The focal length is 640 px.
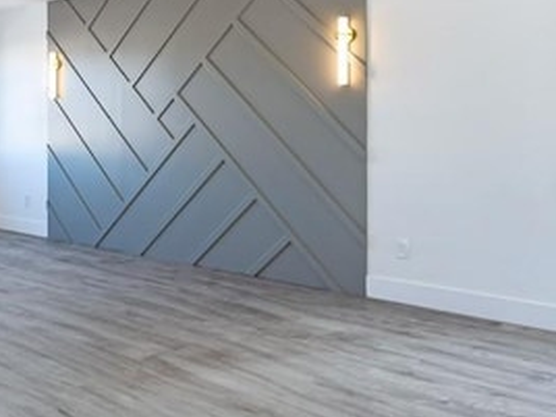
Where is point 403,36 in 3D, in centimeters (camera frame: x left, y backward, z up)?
(-86, -463, 123)

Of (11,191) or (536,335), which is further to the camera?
(11,191)

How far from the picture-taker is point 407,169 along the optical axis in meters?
4.73

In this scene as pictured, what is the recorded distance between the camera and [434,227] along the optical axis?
4.68 meters

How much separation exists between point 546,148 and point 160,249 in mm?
3247

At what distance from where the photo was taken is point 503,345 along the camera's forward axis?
404cm

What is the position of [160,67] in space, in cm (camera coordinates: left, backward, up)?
(108, -571, 131)

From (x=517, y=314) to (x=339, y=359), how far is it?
141cm

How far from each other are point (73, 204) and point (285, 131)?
2.61m

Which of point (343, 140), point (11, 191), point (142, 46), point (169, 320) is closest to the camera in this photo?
point (169, 320)

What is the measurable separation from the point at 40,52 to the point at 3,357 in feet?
14.0

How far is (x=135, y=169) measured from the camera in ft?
19.6

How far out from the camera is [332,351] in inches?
149

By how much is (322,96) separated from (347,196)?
0.78 metres

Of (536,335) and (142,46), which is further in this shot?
(142,46)

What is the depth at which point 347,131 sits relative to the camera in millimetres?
4904

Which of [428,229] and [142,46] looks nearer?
[428,229]

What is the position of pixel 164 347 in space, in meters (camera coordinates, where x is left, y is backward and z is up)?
(0.66, -3.69, -0.78)

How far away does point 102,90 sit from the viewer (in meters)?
6.11

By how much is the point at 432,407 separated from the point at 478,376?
20.0 inches

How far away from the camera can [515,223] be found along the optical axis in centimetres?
442

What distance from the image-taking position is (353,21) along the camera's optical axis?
188 inches

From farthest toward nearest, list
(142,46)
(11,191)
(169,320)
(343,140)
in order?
(11,191) > (142,46) > (343,140) > (169,320)
